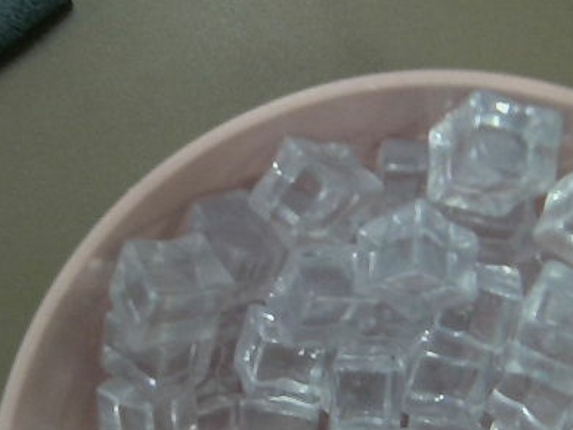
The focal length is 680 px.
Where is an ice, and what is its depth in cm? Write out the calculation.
Pixel: (493, 147)
Edges: (429, 139), (555, 169)
Span in the image = sqrt((555 - 429)^2 + (169 - 139)^2) = 130 px
Actual span: about 3.0 cm
Depth = focal length * actual span / span in the image = 680 * 3.0 / 130 = 15.7 cm
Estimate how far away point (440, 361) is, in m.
0.19
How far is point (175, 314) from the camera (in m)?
0.17
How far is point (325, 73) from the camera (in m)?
0.26
